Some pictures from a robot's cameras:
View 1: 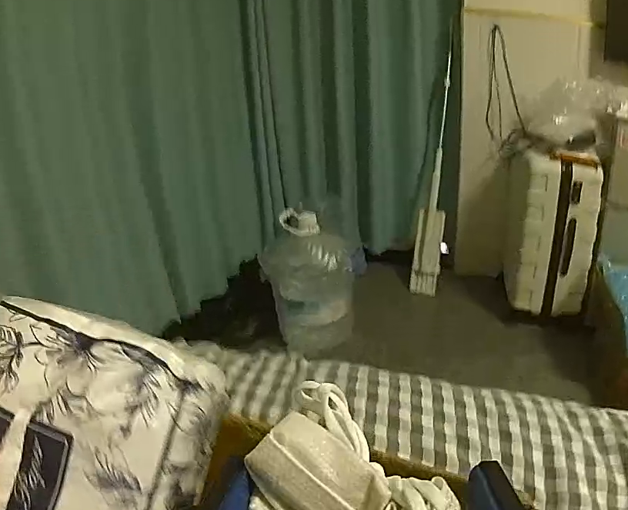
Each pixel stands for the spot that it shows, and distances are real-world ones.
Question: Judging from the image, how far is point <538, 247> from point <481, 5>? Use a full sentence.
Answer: Point <481, 5> lies at a distance from point <538, 247> of about 100 cm.

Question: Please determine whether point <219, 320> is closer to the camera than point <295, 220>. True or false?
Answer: False.

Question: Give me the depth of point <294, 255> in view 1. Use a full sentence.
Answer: Looking through the camera, point <294, 255> in view 1 is about 152 cm away.

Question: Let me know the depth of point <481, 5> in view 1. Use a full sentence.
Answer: The camera is separated from point <481, 5> in view 1 by 162 cm.

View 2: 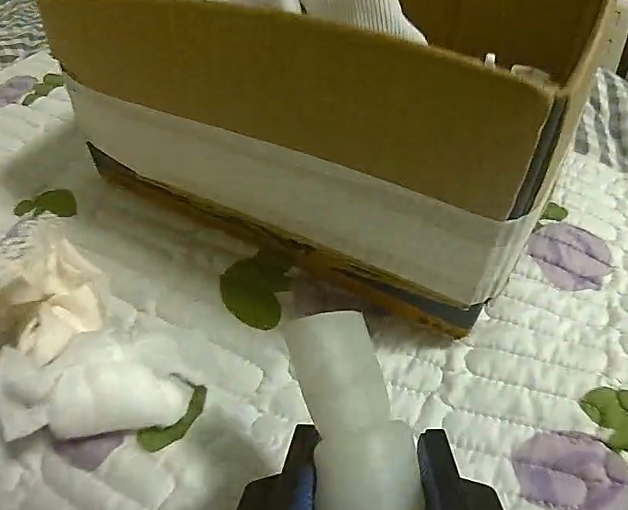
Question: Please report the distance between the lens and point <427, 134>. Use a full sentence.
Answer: The distance from the camera to point <427, 134> is 12 cm.

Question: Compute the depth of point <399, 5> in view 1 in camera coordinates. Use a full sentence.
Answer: The depth of point <399, 5> in view 1 is 178 cm.

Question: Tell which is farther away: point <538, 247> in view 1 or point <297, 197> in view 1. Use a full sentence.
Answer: Measured from the camera, the farther of point <538, 247> in view 1 and point <297, 197> in view 1 is point <297, 197> in view 1.

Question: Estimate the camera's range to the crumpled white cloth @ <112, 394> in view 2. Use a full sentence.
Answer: The crumpled white cloth @ <112, 394> in view 2 sits 14 cm from the camera.

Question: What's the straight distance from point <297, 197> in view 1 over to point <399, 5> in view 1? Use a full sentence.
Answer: The direct distance between point <297, 197> in view 1 and point <399, 5> in view 1 works out to 99 cm.

